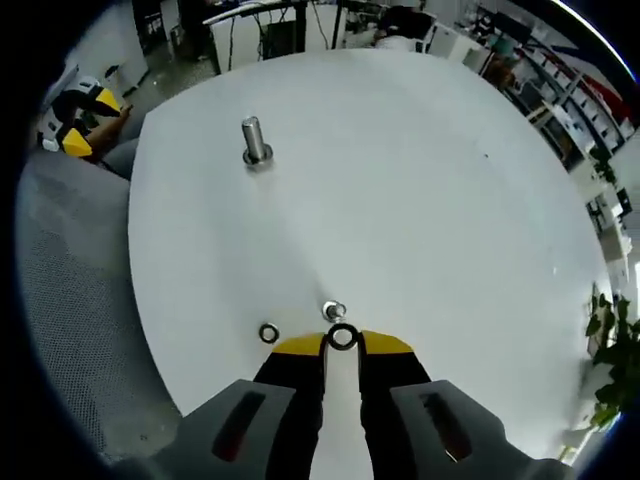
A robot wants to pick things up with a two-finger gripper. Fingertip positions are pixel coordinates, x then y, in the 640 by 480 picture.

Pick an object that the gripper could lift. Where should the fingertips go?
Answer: [[238, 141], [273, 142]]

